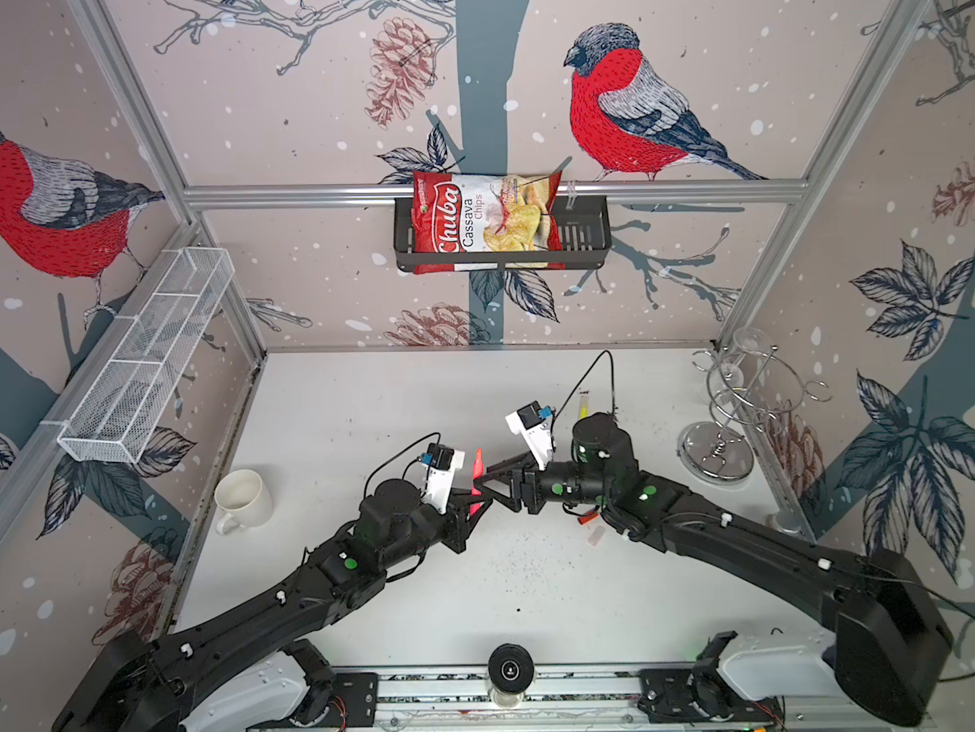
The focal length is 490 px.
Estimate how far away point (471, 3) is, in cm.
75.9
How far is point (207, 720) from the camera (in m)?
0.494
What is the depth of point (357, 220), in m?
1.019
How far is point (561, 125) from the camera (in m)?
0.886
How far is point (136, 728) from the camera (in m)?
0.388
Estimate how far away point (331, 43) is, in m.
0.791
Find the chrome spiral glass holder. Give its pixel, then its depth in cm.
(756, 389), 114.1 cm
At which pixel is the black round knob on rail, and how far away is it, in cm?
(510, 667), 67.2 cm
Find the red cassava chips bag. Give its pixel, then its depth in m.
(453, 211), 0.891 m
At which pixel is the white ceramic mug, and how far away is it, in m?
(244, 499), 0.886 m
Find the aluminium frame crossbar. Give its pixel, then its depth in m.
(194, 194), 0.937 m
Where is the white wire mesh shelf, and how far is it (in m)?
(118, 412), 0.717 m
